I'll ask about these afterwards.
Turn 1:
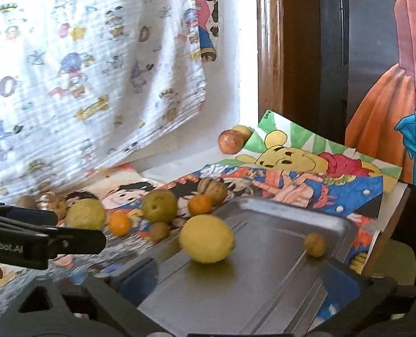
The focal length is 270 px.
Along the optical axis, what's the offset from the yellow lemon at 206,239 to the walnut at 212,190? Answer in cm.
13.3 cm.
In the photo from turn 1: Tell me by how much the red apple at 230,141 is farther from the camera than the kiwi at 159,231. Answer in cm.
31.6 cm.
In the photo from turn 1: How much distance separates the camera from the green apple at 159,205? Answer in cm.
36.3 cm.
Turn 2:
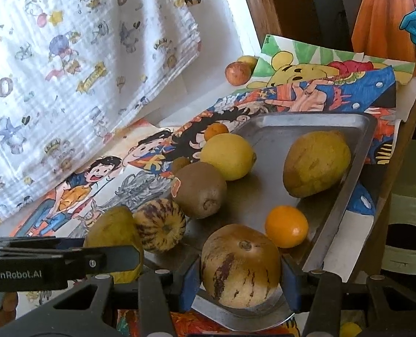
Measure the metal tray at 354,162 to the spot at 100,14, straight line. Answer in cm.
50.2 cm.
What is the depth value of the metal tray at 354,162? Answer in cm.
23.5 cm.
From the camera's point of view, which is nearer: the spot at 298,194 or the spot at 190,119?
The spot at 298,194.
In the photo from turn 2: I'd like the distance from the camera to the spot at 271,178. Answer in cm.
29.4 cm.
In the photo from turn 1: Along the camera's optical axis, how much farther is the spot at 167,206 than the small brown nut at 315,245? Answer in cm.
8.5 cm.
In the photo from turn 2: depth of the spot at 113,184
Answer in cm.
41.5 cm.
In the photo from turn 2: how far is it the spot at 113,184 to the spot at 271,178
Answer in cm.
25.0 cm.
